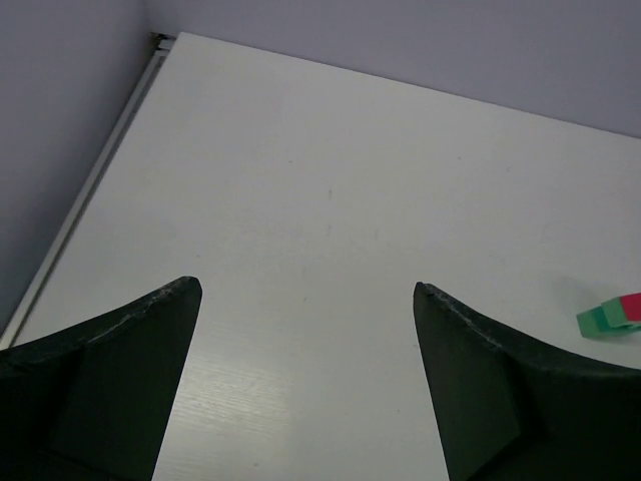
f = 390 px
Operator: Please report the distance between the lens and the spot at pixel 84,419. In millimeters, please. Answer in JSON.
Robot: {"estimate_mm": 79}
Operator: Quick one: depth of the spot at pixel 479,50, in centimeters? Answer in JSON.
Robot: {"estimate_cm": 60.1}
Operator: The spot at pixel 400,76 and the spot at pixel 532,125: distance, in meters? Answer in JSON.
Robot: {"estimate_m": 0.245}
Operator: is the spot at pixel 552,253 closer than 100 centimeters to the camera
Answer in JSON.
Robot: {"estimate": true}
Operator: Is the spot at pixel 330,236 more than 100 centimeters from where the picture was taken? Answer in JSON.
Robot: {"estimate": false}
